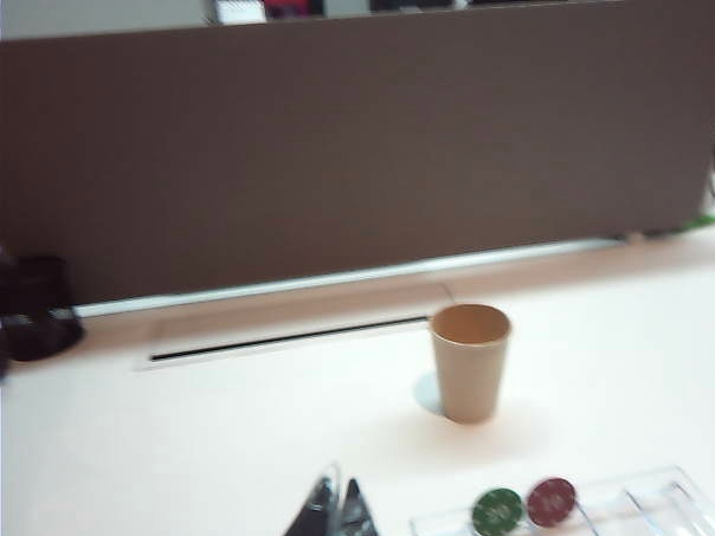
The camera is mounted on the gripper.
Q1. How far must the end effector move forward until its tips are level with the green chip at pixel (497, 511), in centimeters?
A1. 18.7 cm.

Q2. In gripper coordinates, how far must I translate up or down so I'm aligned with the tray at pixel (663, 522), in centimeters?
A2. 25.3 cm down.

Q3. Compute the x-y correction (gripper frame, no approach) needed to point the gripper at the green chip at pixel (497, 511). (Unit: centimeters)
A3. 8.3 cm right / 23.8 cm down.

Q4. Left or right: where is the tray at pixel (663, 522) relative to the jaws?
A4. Right.

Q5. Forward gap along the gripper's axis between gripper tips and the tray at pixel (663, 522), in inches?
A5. 7.5 in.

